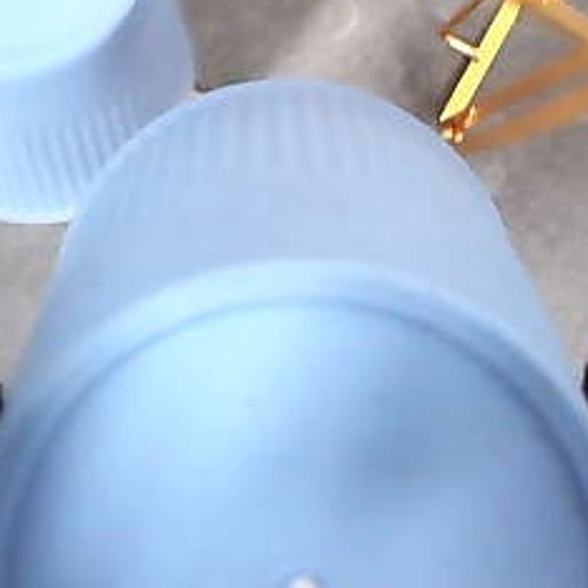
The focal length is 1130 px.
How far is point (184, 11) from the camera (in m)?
0.350
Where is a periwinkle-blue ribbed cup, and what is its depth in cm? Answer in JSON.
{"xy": [300, 498], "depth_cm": 9.2}
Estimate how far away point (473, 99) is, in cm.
35.4
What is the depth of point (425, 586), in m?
0.093
